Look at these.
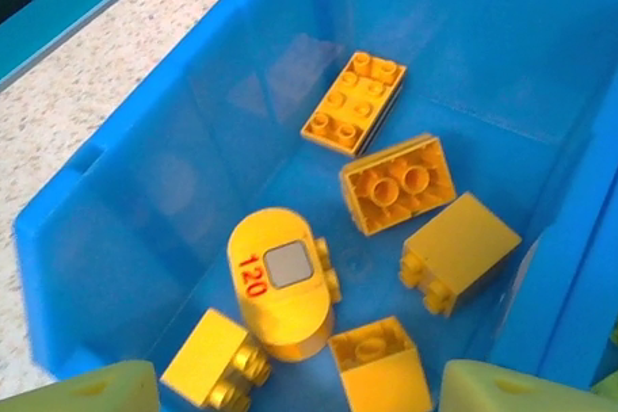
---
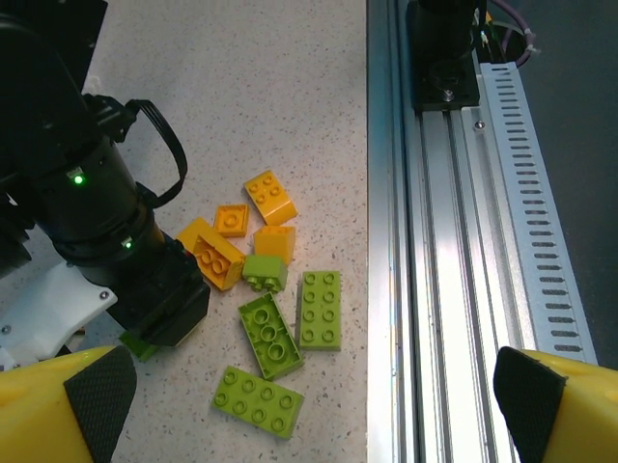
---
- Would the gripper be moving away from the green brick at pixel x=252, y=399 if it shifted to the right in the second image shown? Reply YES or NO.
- YES
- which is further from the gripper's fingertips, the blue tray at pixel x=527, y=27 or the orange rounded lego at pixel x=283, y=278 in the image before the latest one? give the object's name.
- the blue tray
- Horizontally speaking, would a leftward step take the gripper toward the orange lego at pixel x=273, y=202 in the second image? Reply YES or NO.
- YES
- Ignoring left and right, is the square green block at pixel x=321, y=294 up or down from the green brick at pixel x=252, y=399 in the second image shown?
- up
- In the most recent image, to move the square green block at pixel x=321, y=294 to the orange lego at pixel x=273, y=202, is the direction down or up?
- up
